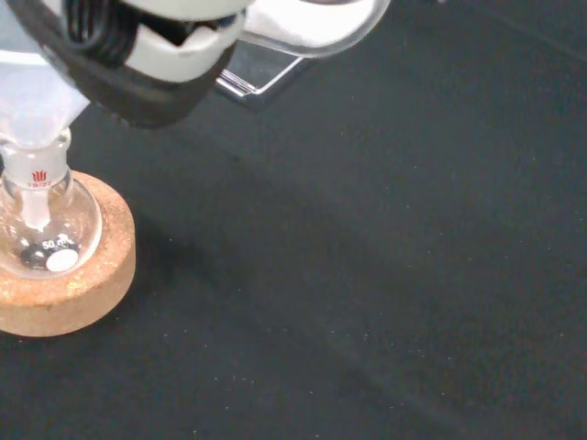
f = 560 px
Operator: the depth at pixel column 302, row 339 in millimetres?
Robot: 279
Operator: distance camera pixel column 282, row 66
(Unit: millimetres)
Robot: 406
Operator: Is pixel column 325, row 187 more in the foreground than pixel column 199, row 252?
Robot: No.
